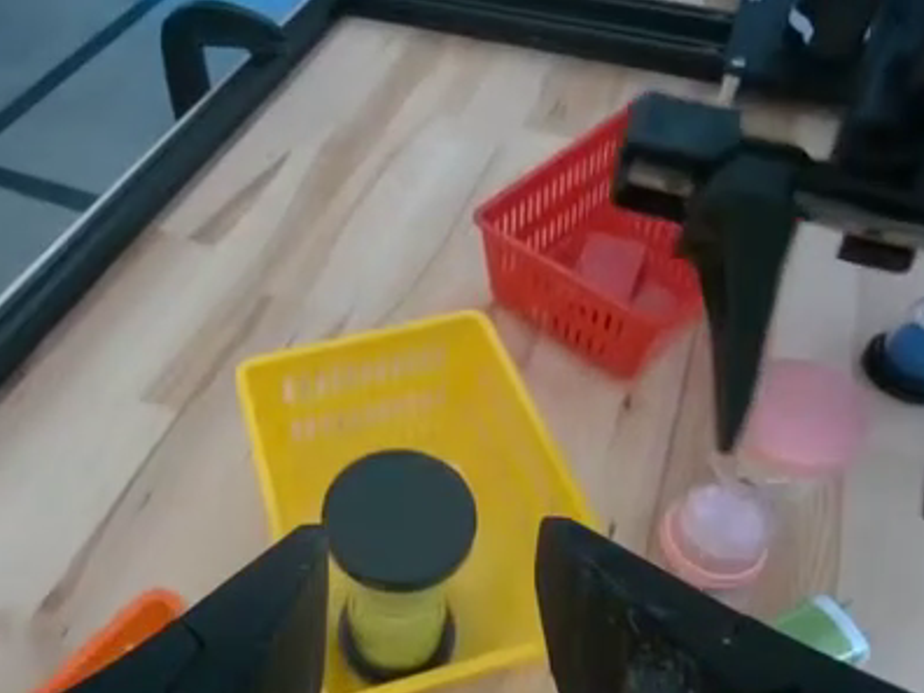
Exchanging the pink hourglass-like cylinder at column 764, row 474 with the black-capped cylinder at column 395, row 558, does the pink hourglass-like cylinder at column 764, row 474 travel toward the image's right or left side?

left

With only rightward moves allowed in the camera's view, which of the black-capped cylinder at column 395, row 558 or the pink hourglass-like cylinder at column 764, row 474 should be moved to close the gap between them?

the black-capped cylinder

